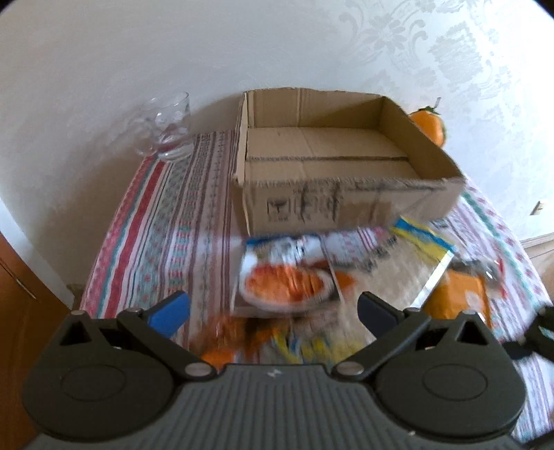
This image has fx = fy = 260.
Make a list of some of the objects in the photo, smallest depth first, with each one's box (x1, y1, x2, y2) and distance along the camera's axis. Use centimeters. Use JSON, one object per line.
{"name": "food package", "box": [262, 304, 375, 369], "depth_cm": 15.9}
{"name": "orange snack packet", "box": [422, 270, 491, 327], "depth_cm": 17.2}
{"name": "food package", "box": [189, 314, 289, 370], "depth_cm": 17.4}
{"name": "food package", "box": [359, 218, 455, 310], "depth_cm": 19.2}
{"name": "food package", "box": [231, 235, 340, 318], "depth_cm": 19.9}
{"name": "cardboard box", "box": [233, 88, 465, 236], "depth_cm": 33.4}
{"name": "glass mug", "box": [131, 92, 194, 162], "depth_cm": 33.5}
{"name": "orange persimmon", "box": [409, 97, 446, 147], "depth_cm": 34.5}

